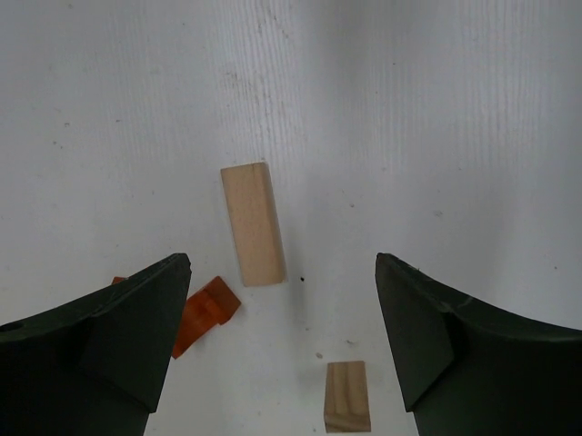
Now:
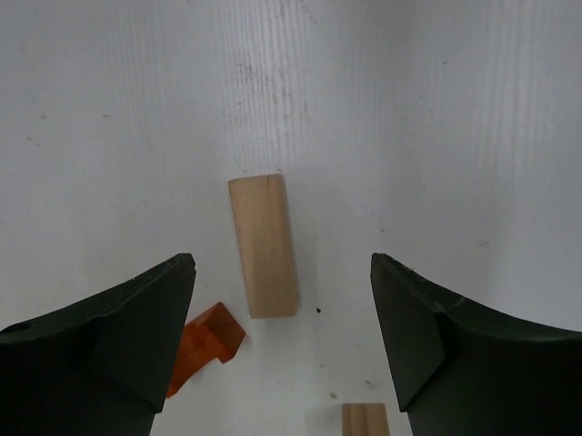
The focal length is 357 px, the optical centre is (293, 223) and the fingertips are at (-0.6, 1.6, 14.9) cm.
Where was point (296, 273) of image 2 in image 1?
[281, 246]
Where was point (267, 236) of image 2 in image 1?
[255, 215]
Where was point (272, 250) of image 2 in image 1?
[259, 226]
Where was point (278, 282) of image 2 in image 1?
[266, 254]
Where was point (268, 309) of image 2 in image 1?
[258, 278]
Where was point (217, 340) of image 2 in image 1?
[216, 304]
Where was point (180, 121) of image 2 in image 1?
[179, 121]
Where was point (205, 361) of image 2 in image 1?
[207, 327]
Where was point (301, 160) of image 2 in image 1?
[281, 150]
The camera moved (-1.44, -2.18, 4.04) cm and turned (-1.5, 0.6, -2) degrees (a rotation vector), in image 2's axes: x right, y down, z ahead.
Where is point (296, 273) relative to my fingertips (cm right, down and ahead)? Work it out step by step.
In image 1: (281, 246)
Lens distortion: small
With the camera's turn undone = (281, 246) rotated by (1.5, -0.6, 2) degrees = (277, 236)
Parallax in y = 236 - 273 = -37 px
Pixels from centre = 236 - 223 = 13 px
Depth = (focal length * move down - pixels from centre * move ahead) / parallax = (357 * (-2.18) - 13 * 4.04) / (-37) = (-778.26 - 52.52) / (-37) = -830.78 / (-37) = 22.5 cm
Right of the camera = (x - centre x) * depth / focal length = (296 - 293) * 22.5 / 357 = 0.2 cm
Down from the camera = (y - centre y) * depth / focal length = (273 - 223) * 22.5 / 357 = 3.2 cm
Offset = (right, down, depth) - fingertips = (0.2, 3.2, 22.5) - (-0.6, 1.6, 14.9) = (0.8, 1.6, 7.6) cm
Between the fingers? no
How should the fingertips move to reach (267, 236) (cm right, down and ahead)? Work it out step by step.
In image 1: (255, 215)
Lens distortion: small
With the camera's turn undone = (255, 215) rotated by (1.5, -0.6, 2) degrees = (252, 204)
Parallax in y = 204 - 236 = -32 px
Pixels from centre = 204 - 223 = -19 px
Depth = (focal length * move down - pixels from centre * move ahead) / parallax = (357 * (-2.18) - (-19) * 4.04) / (-32) = (-778.26 - (-76.76)) / (-32) = -701.5 / (-32) = 21.9 cm
Right of the camera = (x - centre x) * depth / focal length = (267 - 293) * 21.9 / 357 = -1.6 cm
Down from the camera = (y - centre y) * depth / focal length = (236 - 223) * 21.9 / 357 = 0.8 cm
Offset = (right, down, depth) - fingertips = (-1.6, 0.8, 21.9) - (-0.6, 1.6, 14.9) = (-1.0, -0.8, 7.0) cm
Between the fingers? no
